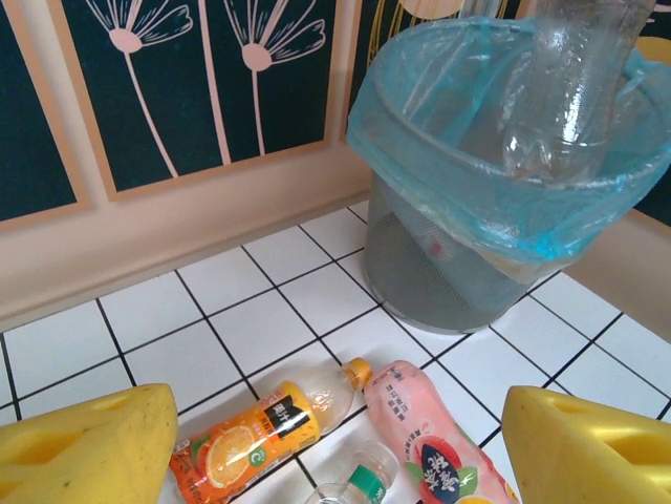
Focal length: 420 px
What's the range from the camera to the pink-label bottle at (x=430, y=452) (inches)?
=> approximately 14.0 inches
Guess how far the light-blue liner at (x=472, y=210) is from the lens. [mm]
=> approximately 327 millimeters
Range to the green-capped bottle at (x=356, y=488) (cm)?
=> approximately 33.6 centimeters
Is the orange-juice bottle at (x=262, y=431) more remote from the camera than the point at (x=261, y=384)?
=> no
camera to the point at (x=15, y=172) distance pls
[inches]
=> approximately 16.5 inches
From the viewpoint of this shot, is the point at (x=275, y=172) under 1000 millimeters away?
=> yes
